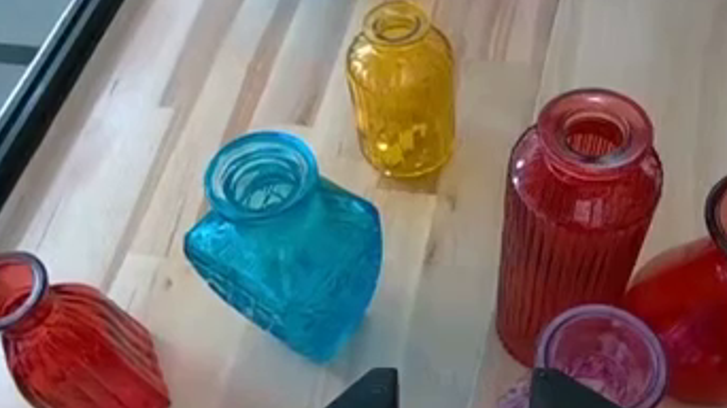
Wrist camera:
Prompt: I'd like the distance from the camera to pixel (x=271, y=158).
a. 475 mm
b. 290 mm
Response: b

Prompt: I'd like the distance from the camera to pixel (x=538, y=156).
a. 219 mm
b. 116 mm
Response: a

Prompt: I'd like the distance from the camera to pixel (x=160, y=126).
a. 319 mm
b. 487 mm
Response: b

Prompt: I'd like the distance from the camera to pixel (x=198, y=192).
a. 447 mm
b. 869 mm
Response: a

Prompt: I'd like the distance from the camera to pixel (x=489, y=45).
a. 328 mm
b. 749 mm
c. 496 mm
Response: c

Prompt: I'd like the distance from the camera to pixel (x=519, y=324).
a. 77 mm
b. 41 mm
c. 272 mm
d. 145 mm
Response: c

